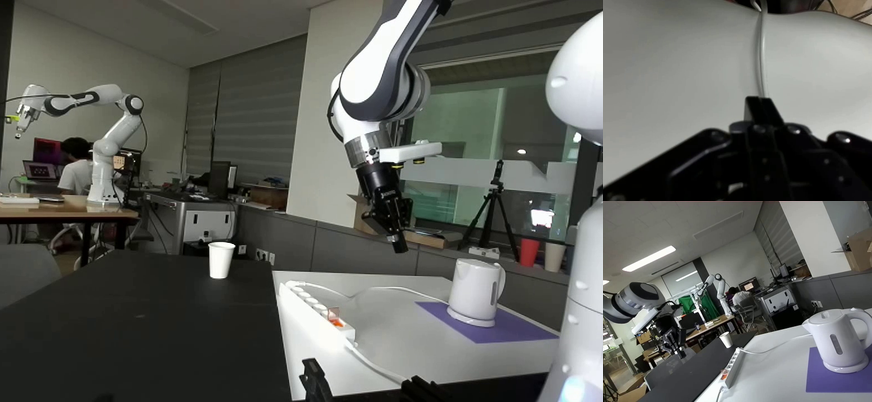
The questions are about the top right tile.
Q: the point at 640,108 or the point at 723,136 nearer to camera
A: point at 723,136
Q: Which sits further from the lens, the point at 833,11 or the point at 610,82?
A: point at 833,11
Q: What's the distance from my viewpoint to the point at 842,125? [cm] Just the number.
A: 42.2
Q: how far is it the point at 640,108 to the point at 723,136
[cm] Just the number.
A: 37.2
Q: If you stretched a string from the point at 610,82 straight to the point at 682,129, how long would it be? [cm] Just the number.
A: 14.3
